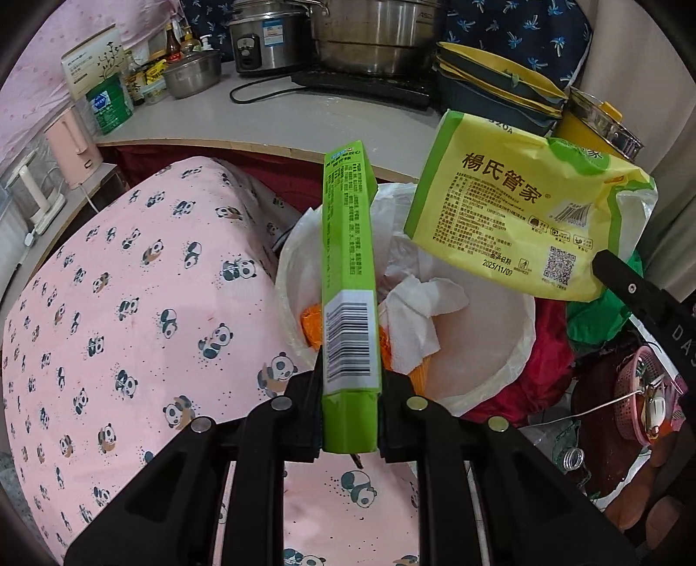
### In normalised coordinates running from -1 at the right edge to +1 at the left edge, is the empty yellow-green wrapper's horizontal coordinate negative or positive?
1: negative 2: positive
1

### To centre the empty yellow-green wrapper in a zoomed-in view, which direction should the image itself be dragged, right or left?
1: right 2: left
2

